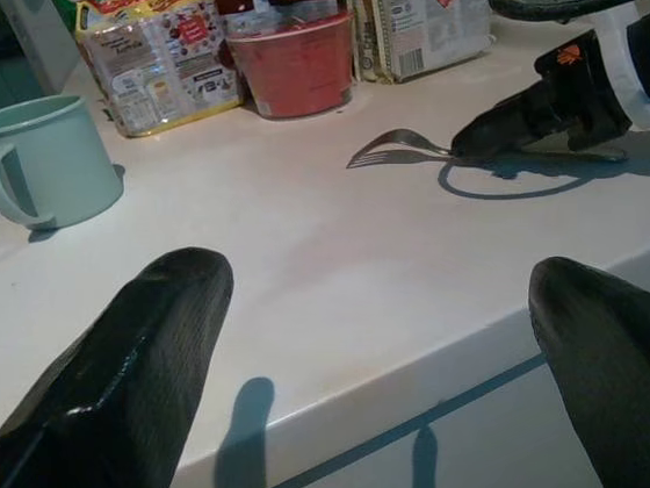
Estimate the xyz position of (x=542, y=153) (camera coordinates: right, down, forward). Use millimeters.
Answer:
(142, -59, 299)

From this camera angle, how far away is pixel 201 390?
90mm

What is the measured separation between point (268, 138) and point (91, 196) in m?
0.16

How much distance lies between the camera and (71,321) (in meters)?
0.25

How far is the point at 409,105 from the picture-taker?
1.434 ft

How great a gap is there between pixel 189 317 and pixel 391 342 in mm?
127

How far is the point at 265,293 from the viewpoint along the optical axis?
0.779 ft

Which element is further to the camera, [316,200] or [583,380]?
[316,200]

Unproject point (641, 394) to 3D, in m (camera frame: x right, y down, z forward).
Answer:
(0.044, 0.021, 0.065)

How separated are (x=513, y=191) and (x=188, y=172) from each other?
0.26 metres

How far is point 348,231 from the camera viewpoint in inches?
10.64

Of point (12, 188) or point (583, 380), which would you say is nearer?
point (583, 380)

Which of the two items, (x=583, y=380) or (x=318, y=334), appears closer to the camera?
(x=583, y=380)

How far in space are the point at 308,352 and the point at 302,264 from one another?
2.52 inches

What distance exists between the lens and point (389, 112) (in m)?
0.43

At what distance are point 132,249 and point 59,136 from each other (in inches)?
3.89

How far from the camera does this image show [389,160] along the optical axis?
33.8cm

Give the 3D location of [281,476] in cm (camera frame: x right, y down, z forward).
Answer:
(-1.7, 9.2, 18.9)

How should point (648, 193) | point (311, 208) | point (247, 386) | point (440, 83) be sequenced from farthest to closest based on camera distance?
point (440, 83)
point (311, 208)
point (648, 193)
point (247, 386)

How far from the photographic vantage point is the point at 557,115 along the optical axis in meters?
0.24

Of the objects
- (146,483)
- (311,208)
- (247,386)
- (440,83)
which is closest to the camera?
(146,483)

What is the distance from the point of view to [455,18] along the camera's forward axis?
48.5 centimetres

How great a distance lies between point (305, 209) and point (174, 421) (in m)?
0.23
